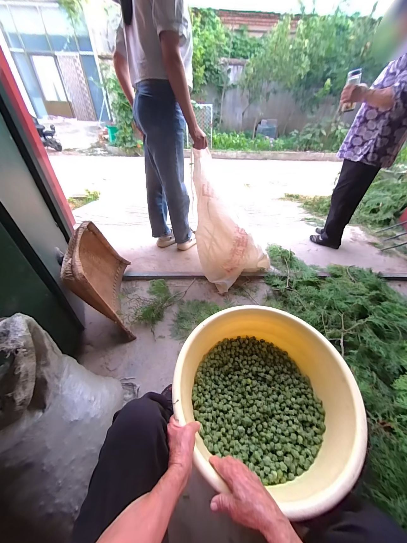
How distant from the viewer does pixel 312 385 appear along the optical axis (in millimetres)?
618

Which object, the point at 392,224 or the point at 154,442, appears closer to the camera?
the point at 154,442

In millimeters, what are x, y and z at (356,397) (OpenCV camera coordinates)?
(358, 293, 463)

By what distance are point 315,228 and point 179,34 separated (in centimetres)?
160.4

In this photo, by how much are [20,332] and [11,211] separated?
0.37 meters

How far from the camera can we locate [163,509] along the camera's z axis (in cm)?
31.4

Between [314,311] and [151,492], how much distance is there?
0.96 metres

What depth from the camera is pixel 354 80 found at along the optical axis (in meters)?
1.05

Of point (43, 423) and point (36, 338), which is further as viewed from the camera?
point (43, 423)

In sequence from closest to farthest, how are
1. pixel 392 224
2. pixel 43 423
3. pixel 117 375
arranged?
pixel 43 423 → pixel 117 375 → pixel 392 224

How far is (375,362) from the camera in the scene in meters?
0.80

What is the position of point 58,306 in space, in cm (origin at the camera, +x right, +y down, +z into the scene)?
(-57.6, 14.0, 78.8)

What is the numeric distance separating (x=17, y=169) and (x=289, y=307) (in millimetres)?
1332

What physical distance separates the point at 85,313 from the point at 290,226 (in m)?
1.77

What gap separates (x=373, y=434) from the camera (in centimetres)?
62.0

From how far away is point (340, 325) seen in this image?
0.93 meters

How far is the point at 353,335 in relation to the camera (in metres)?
0.90

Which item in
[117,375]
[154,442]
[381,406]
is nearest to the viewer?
[154,442]

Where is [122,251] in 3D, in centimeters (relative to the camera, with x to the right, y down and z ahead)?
(-55.4, -13.5, 136.0)

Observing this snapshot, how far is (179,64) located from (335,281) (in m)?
1.33

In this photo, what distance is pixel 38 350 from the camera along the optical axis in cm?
54.9

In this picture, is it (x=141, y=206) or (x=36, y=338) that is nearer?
(x=36, y=338)

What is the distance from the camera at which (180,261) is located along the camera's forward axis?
1.36 meters
